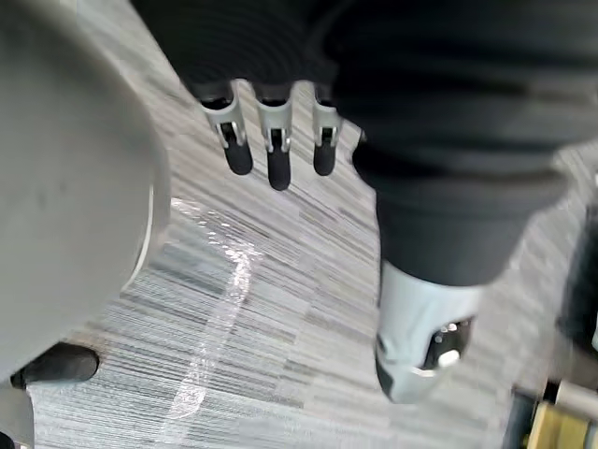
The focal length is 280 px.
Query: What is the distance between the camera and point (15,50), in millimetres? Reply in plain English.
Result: Point (15,50) lies at roughly 115 millimetres from the camera.
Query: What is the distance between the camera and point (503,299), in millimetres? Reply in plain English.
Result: Point (503,299) lies at roughly 1133 millimetres from the camera.
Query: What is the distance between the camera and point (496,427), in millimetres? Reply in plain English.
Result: Point (496,427) lies at roughly 1090 millimetres from the camera.
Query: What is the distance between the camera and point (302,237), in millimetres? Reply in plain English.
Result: Point (302,237) lies at roughly 716 millimetres from the camera.
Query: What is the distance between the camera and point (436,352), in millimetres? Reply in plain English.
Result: Point (436,352) lies at roughly 79 millimetres from the camera.
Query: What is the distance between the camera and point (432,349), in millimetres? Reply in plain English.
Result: Point (432,349) lies at roughly 78 millimetres from the camera.
